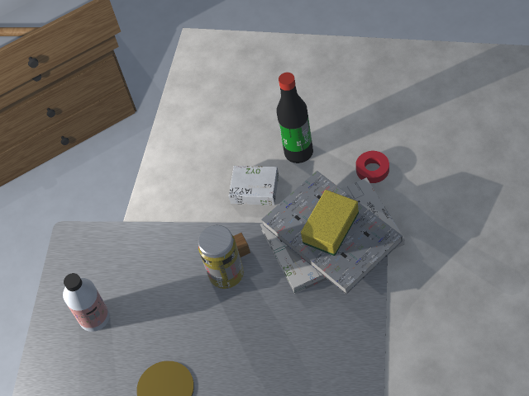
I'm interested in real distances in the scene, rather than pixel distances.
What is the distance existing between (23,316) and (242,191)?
127.6 centimetres

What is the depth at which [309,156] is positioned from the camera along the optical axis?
1.974 meters

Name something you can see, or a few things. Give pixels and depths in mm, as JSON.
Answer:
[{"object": "book", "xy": [355, 246], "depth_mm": 1799}, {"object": "jar", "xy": [221, 256], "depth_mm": 1740}]

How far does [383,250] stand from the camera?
70.35 inches

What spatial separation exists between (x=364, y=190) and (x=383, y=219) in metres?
0.076

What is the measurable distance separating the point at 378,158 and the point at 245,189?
10.78 inches

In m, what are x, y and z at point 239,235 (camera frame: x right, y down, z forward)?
(-0.048, 0.072, 1.858)

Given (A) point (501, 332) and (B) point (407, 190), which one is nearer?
(A) point (501, 332)

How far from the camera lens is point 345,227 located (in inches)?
70.34

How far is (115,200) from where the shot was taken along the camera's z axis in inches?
123.01

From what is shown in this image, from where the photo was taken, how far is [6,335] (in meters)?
2.902

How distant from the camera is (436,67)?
81.44 inches

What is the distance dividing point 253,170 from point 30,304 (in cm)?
127.6

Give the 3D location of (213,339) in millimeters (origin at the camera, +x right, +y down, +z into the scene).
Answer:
(-93, 260, 1780)

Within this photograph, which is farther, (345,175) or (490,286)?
(345,175)

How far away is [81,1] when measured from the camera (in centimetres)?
277.8

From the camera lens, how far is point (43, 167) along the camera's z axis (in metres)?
3.235
